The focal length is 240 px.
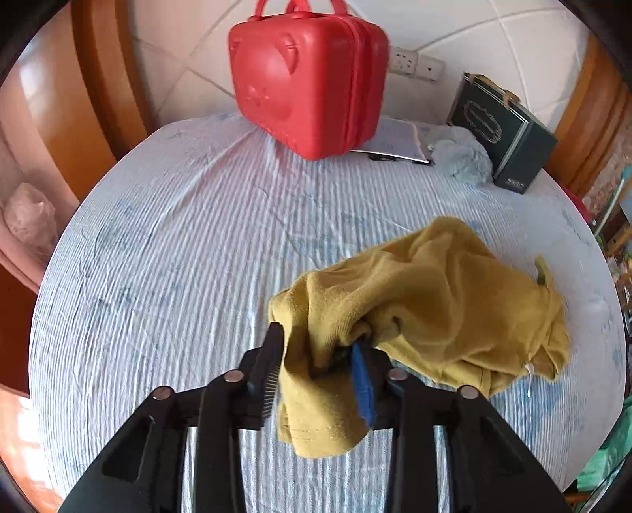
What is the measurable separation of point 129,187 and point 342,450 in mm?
506

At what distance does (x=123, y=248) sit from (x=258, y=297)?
23.2 centimetres

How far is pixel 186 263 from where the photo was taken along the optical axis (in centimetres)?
27.1

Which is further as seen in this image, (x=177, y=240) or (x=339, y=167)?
(x=339, y=167)

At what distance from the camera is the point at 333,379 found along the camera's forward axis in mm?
111

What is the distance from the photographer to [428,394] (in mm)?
66

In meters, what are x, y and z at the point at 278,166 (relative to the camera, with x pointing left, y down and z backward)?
(0.057, -0.164, -0.367)

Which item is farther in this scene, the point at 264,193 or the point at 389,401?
the point at 264,193

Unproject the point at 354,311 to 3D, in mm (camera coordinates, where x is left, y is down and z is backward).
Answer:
(-18, 18, -103)

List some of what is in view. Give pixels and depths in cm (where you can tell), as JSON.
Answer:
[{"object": "dark green box", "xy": [501, 126]}, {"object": "notebook", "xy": [395, 142], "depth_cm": 41.4}, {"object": "grey plush toy", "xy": [462, 158], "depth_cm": 35.0}, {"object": "red hard-shell case", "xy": [307, 79], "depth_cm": 22.6}, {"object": "crumpled mustard-yellow garment", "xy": [435, 300]}, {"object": "blue-and-white striped bedsheet", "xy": [178, 257], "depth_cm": 27.5}]

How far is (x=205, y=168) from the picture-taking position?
14.20 inches

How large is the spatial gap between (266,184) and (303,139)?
0.283 feet

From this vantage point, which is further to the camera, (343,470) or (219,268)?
(219,268)

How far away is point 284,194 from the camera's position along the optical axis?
13.11 inches

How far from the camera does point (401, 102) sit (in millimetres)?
581

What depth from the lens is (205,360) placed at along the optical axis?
21.6 centimetres

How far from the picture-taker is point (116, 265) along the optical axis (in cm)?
26.4

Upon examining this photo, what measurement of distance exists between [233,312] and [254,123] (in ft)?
1.22
